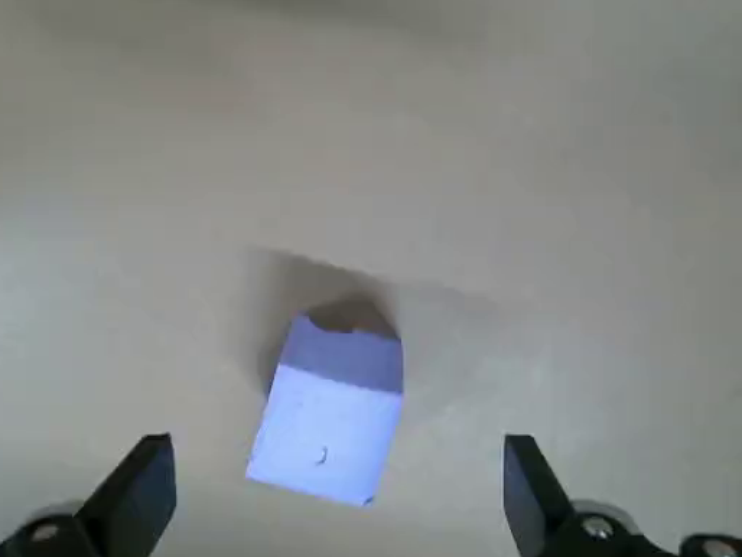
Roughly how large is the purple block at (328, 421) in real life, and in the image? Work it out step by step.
Physical size ≈ 7.9 cm
Edges: (309, 492), (353, 332)
Size in the image = √((353 − 309)² + (492 − 332)²) = 166 px
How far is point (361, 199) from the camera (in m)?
0.28
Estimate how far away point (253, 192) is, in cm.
28.2
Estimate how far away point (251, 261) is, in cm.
29.1
